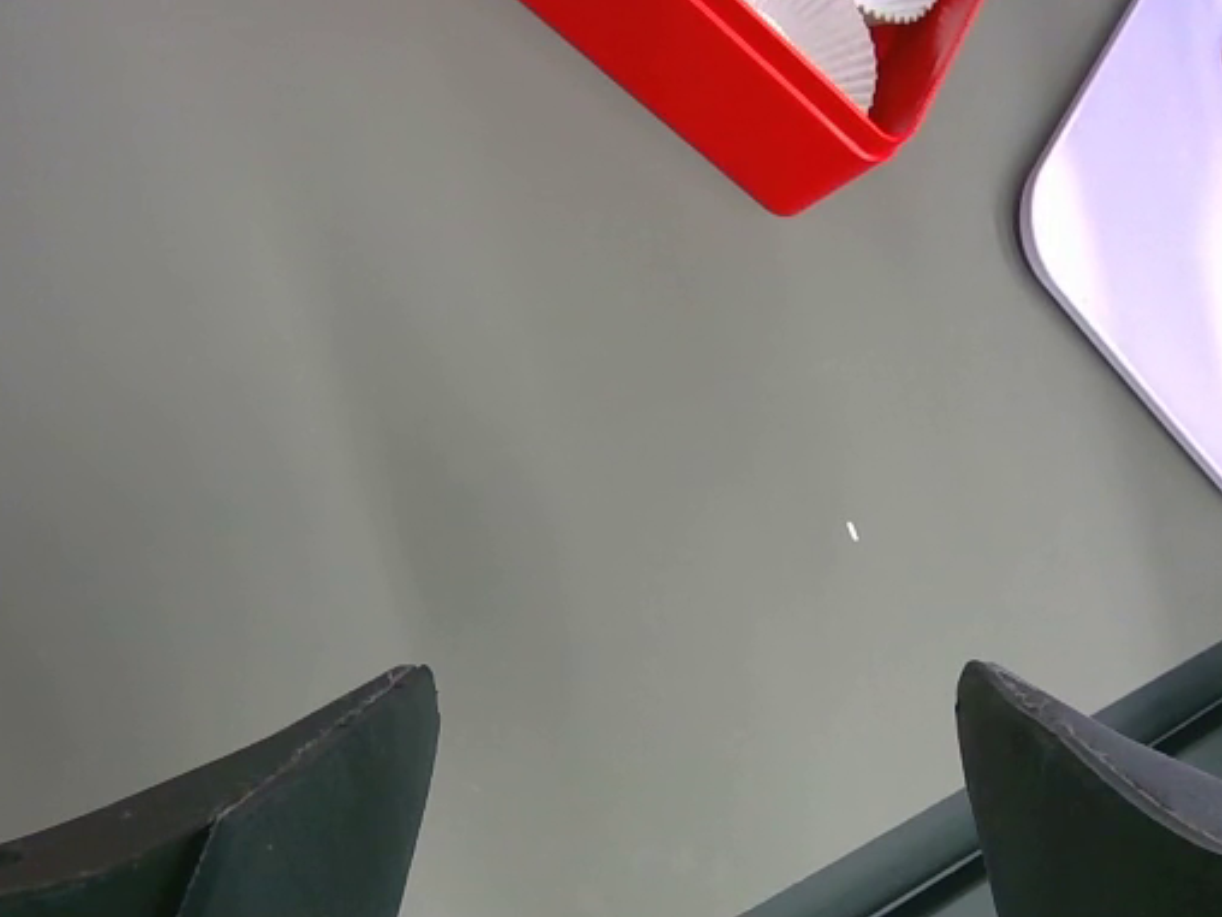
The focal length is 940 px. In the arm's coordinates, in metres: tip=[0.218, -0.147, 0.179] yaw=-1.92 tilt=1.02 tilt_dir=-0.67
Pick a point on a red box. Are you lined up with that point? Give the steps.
Red box: at (689, 49)
Where the gripper would land, going straight down: (462, 662)
Offset right in the image ≈ 0.057 m
Offset up in the image ≈ 0.192 m
Image right, in the arm's axes = (cos(yaw), sin(yaw)) = (cos(-1.92), sin(-1.92)) = (-0.342, -0.940)
Image up, in the arm's axes = (-sin(yaw), cos(yaw)) = (0.940, -0.342)
Move = offset right × image right + offset up × image up = 0.057 × (-0.342, -0.940) + 0.192 × (0.940, -0.342) = (0.161, -0.119) m
New position = tip + move = (0.218, -0.147) + (0.161, -0.119) = (0.379, -0.266) m
Distance to move = √(0.161² + (-0.119)²) = 0.200 m
Lined up (within 0.02 m)? 0.200 ≥ 0.02, so no
